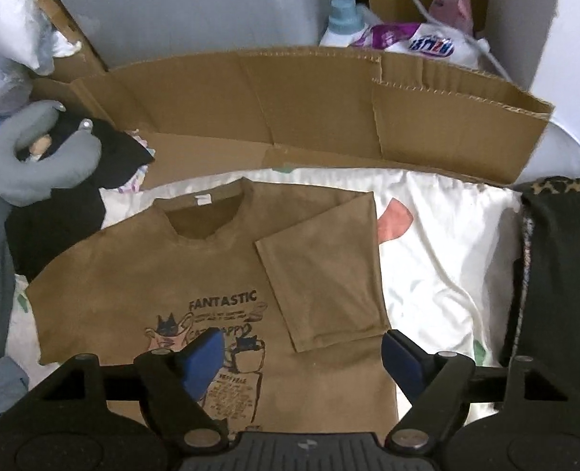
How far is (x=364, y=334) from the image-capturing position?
45.5 cm

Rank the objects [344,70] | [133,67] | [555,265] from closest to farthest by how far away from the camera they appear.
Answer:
[555,265], [344,70], [133,67]

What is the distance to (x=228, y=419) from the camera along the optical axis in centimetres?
46.3

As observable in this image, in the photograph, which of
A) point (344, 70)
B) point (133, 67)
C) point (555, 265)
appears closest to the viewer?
point (555, 265)

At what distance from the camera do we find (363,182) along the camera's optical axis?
0.56 metres

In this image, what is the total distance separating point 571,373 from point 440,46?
0.46m

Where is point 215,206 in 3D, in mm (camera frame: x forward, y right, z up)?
(604, -129, 51)

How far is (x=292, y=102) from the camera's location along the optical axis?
0.53 metres

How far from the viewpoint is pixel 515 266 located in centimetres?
40.4

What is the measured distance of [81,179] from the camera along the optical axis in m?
0.61

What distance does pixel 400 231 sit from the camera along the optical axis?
1.662ft

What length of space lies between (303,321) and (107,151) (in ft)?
1.83

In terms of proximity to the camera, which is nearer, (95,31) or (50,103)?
(95,31)

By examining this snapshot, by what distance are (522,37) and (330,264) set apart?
1.410 feet

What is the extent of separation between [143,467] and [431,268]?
0.48 metres

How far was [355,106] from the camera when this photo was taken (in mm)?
484

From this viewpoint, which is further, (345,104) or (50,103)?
(50,103)

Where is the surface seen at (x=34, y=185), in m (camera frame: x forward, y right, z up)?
(0.548, -0.497, 0.105)

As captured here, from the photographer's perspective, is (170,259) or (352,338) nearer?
(352,338)

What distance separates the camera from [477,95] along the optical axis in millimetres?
374

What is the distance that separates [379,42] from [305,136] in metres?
0.22

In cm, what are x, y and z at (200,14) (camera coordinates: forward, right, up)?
(45.2, -14.3, 34.1)

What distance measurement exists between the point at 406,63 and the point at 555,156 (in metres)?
0.26
